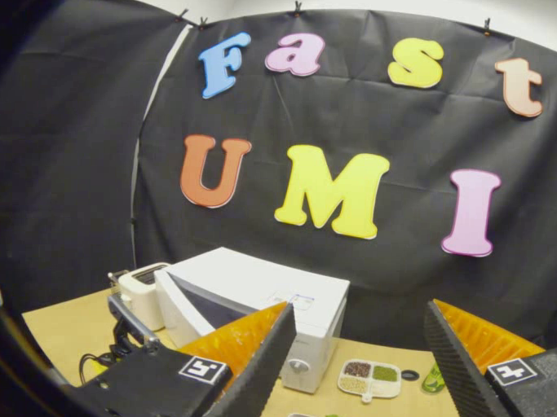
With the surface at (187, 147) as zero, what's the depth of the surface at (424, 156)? -339 millimeters
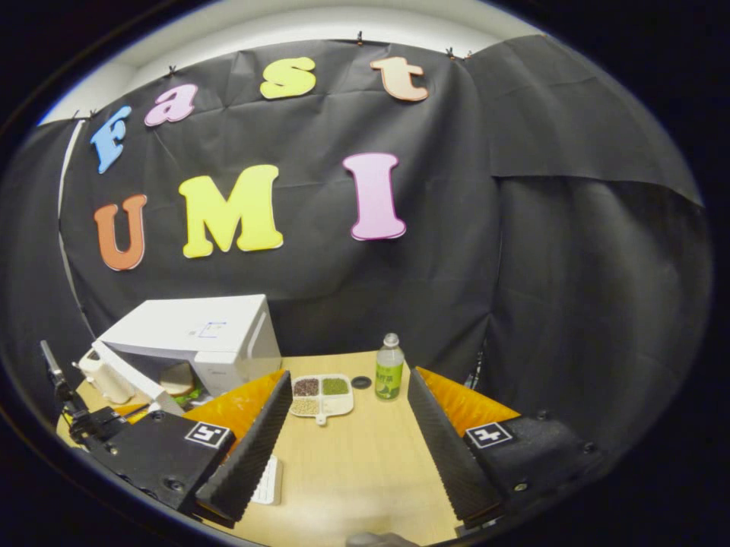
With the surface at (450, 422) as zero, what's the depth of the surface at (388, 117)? 580 millimeters
